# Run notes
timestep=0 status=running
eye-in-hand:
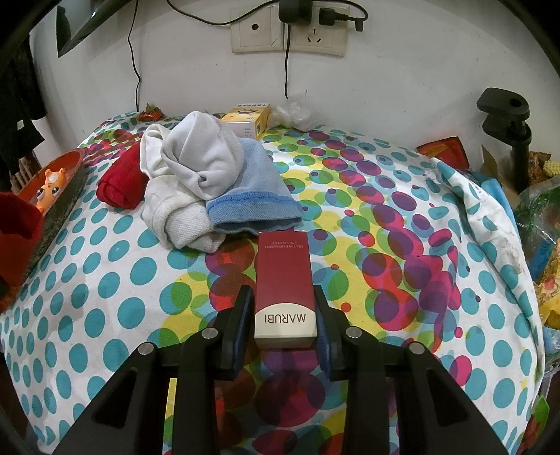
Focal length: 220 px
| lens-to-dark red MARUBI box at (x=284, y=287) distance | 101 mm. |
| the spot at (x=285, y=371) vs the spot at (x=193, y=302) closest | The spot at (x=285, y=371). |
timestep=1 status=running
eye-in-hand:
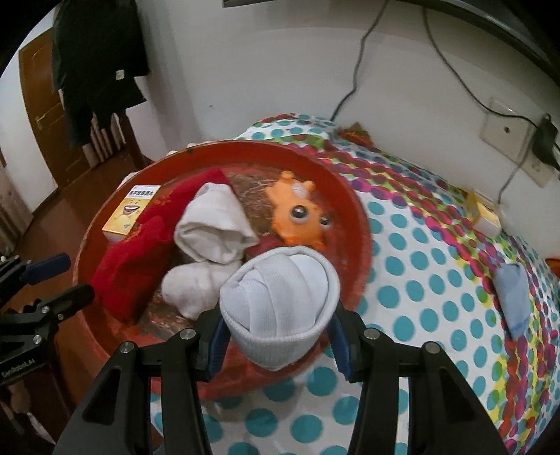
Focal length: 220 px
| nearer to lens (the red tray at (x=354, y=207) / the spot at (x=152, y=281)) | The spot at (x=152, y=281). |
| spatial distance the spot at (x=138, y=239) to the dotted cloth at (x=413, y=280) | 263 mm. |
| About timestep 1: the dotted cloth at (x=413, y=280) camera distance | 186 mm. |
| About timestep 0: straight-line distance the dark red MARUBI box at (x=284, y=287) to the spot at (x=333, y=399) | 67 mm. |
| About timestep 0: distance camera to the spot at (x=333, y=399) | 86 mm. |
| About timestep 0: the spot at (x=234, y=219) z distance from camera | 131 mm. |
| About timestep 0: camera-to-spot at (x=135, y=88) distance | 316 mm. |
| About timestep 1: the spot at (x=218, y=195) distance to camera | 180 mm. |
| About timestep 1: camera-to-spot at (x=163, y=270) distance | 181 mm. |
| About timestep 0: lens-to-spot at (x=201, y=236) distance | 136 mm. |
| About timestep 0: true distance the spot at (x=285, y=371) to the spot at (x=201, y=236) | 97 mm. |
